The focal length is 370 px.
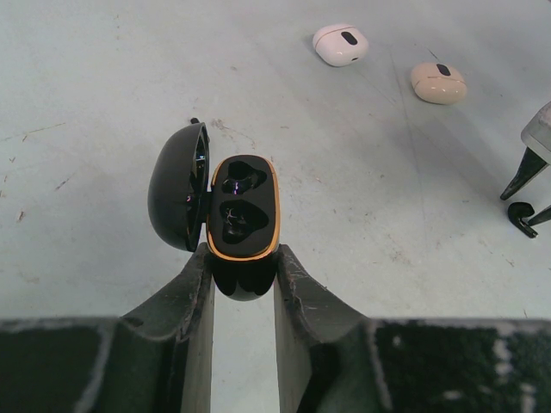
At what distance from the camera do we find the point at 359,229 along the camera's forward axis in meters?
0.277

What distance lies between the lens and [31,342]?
32 mm

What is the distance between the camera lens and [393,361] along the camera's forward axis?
0.036 m

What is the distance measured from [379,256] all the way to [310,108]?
144mm

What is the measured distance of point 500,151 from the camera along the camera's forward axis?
1.203ft

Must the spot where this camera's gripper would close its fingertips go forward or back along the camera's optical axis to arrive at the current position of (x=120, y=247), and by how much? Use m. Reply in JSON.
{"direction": "forward", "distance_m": 0.075}

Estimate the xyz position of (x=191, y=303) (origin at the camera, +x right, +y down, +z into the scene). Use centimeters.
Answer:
(-2.0, 2.3, 8.7)

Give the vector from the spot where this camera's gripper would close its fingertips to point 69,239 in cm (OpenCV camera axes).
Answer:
(-11.5, 0.2, 6.9)

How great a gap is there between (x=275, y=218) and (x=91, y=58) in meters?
0.269

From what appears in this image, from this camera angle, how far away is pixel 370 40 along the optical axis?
0.412m

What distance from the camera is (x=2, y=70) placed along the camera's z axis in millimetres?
268

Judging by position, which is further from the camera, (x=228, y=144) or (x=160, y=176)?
(x=228, y=144)

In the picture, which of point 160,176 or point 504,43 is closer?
point 160,176

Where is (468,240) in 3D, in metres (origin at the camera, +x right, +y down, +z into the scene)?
(0.151, 0.027, 0.298)

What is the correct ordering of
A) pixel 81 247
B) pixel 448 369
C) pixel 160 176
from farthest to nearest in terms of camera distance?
pixel 81 247 → pixel 160 176 → pixel 448 369

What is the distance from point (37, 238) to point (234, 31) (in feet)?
0.862

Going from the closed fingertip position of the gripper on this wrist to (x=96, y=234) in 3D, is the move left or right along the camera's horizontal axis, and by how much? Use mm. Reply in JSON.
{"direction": "left", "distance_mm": 100}

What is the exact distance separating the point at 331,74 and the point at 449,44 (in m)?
0.187

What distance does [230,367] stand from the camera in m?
0.205

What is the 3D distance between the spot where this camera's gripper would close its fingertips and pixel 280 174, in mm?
143

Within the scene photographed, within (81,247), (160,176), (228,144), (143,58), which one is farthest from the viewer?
(143,58)

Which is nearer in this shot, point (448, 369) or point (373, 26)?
point (448, 369)

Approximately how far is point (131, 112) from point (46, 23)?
12.3 cm

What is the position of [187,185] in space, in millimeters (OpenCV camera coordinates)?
(-25, -6, 103)

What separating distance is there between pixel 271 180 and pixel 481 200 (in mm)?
267

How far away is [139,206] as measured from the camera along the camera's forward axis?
0.791 ft

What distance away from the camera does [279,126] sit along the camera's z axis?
12.18 inches
